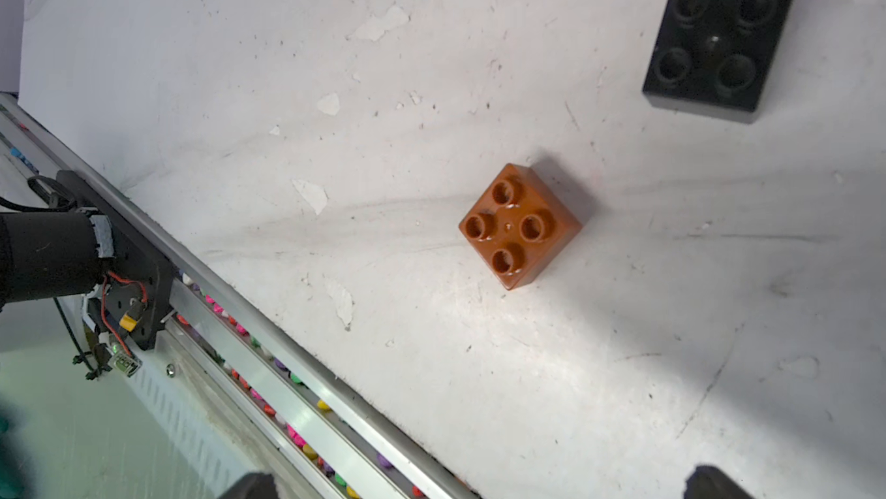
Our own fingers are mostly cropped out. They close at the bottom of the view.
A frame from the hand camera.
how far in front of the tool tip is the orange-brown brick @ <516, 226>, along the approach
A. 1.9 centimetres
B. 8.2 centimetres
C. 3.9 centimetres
B.
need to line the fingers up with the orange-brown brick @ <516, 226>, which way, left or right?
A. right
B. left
A.
